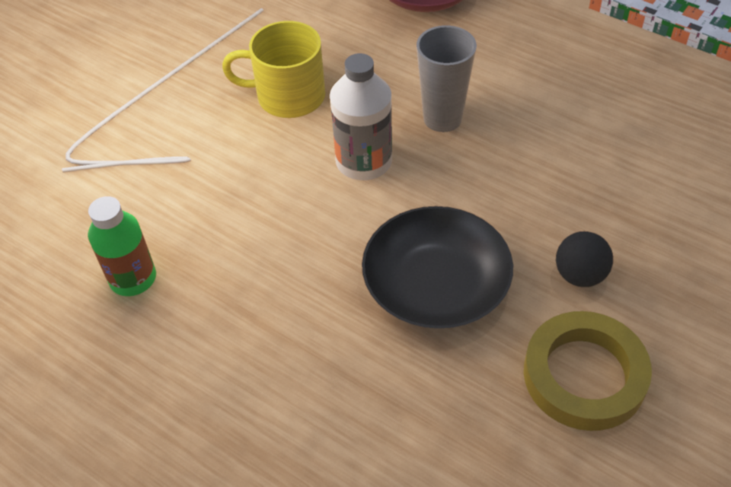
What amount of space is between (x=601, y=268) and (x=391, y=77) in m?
0.39

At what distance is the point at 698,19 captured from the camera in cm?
113.2

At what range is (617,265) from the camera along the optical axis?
93.7 cm

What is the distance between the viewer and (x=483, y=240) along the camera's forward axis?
940mm

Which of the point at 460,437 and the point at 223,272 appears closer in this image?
the point at 460,437

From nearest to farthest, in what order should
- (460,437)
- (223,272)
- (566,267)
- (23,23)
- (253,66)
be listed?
(460,437) < (566,267) < (223,272) < (253,66) < (23,23)

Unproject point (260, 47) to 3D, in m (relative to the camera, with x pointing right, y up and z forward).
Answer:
(-0.126, 0.235, 1.078)

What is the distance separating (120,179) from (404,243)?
34.0cm

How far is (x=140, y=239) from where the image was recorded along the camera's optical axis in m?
0.89

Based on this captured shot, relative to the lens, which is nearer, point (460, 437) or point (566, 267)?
point (460, 437)

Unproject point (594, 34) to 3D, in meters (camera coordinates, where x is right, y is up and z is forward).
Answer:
(0.295, 0.269, 1.159)

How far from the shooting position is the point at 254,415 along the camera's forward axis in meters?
0.84

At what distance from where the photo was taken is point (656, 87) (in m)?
1.10

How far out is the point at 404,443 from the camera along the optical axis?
0.82 m

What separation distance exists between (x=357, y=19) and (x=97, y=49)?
34.3cm

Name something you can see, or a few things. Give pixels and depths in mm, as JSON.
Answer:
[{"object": "mug", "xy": [283, 82], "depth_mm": 1038}]

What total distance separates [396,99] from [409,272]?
0.26 m

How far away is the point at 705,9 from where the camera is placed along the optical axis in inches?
45.02
